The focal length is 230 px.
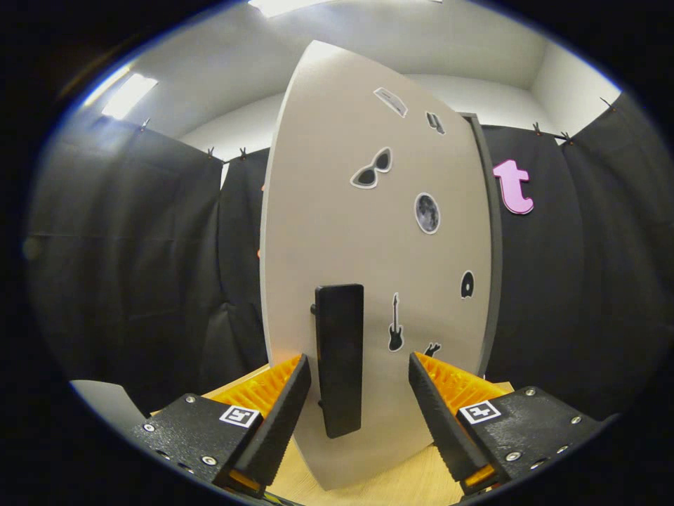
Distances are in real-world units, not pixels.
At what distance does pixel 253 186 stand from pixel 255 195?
2.70 inches

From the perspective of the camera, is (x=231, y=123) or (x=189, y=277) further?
(x=231, y=123)

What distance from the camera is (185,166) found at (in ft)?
3.20

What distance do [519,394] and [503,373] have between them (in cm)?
91.0

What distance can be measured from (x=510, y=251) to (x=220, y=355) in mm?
1389

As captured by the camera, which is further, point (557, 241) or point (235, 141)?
point (235, 141)

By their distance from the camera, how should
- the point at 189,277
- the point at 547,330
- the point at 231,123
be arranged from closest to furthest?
1. the point at 547,330
2. the point at 189,277
3. the point at 231,123

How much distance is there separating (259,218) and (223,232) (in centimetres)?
23.9

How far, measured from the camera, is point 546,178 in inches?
22.62

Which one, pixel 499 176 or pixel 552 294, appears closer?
pixel 552 294

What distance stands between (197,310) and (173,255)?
0.32 metres

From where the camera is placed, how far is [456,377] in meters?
0.10

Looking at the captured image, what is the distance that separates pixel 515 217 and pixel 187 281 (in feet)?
4.72

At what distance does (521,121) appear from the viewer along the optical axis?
29.48 inches

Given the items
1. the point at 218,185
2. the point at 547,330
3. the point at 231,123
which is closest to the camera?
the point at 547,330

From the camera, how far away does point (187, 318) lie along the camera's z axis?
890mm

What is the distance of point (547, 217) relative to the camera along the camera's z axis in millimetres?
582

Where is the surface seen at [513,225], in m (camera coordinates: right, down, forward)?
(0.636, -0.123, 0.654)

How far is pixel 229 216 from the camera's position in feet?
3.72

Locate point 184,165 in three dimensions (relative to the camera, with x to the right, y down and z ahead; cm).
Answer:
(-84.6, -54.9, 96.5)

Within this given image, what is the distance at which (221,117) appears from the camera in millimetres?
1541

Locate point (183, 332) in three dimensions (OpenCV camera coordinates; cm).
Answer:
(-74.0, 41.4, 85.1)

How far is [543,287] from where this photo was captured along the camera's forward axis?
577 mm
